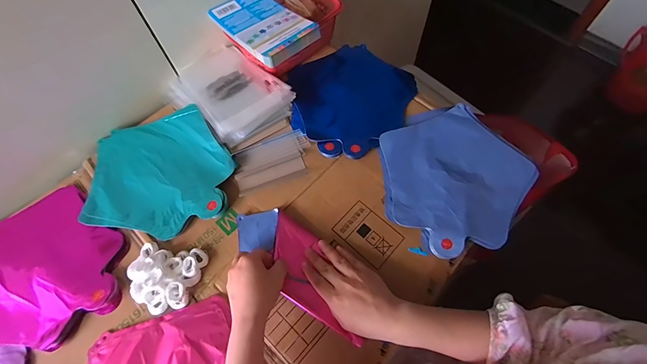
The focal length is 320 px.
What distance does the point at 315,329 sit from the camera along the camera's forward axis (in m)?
0.432

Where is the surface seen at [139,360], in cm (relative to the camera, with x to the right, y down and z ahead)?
(-23.7, 23.1, 41.1)

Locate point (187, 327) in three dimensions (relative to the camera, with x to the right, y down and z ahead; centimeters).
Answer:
(-18.1, 19.4, 42.4)

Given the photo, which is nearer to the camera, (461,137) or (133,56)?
(461,137)

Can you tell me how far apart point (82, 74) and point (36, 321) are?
425 mm

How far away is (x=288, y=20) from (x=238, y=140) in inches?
9.22

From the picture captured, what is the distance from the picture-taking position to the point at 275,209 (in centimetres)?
49.8

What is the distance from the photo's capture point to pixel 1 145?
545 millimetres

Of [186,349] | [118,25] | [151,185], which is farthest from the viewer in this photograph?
[118,25]

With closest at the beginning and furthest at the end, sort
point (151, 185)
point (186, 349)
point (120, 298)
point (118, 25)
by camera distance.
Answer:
point (186, 349) → point (120, 298) → point (151, 185) → point (118, 25)

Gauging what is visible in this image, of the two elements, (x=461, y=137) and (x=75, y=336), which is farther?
(x=461, y=137)

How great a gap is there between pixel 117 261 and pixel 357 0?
1.492 metres

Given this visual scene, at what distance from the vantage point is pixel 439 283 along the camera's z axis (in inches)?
18.01

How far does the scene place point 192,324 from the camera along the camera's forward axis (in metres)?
0.426

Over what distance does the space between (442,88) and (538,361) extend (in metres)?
0.983

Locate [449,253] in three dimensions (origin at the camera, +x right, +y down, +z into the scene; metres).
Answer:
(0.184, 0.104, 0.464)

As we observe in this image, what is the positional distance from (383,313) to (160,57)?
1.995 feet

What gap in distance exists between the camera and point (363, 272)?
434 mm

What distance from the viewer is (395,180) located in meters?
0.517

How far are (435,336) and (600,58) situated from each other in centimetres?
219.0

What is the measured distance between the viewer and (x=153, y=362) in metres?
0.408

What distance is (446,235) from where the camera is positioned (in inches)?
18.54

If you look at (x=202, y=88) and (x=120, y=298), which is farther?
(x=202, y=88)
